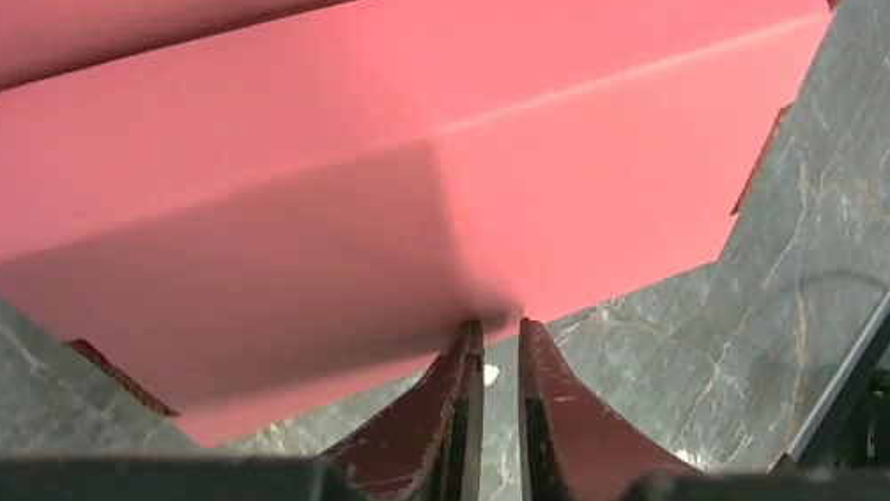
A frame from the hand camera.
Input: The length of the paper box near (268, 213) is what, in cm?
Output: Measured end to end, the paper box near (268, 213) is approximately 12.0 centimetres.
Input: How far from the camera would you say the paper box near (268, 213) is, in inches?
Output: Relative to the camera, the paper box near (268, 213) sits at a depth of 3.6 inches.
